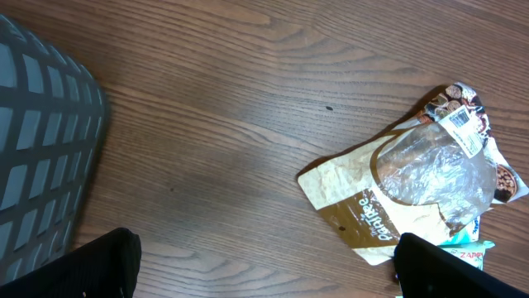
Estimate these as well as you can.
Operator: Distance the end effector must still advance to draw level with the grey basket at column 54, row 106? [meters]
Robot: 0.11
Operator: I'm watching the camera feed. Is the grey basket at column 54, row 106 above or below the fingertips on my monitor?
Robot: above
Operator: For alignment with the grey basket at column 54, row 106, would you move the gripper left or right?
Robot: left
